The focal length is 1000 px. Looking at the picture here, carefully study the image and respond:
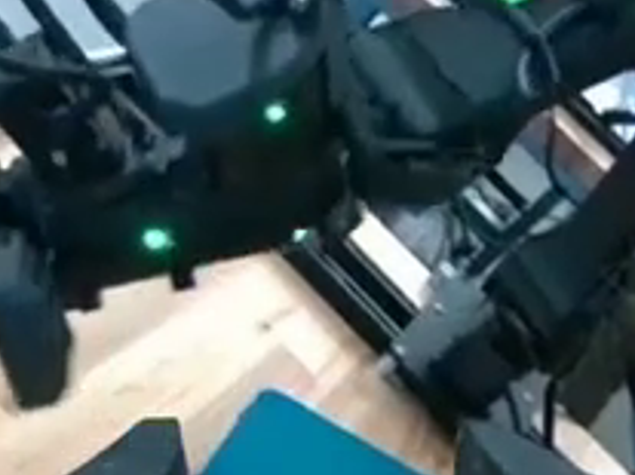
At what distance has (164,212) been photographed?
1.316ft

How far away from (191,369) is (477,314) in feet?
0.891

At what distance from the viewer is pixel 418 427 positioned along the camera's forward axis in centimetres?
75.9

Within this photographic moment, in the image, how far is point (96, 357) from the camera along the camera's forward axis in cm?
57.7

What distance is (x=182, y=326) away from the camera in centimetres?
65.4

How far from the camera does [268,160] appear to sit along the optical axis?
1.246 feet

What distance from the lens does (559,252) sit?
704 mm

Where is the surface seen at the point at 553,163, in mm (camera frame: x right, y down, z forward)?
(402, -123, 1763)

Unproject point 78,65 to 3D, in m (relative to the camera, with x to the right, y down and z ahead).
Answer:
(-0.091, -0.065, 0.375)

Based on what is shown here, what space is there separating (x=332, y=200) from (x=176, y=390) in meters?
0.236

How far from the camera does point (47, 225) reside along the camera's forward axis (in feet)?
1.312

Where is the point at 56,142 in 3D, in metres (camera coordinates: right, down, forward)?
(-0.102, -0.036, 0.382)

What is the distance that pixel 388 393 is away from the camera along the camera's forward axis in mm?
761

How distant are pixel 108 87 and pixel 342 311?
0.445m

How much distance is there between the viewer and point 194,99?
1.101 ft
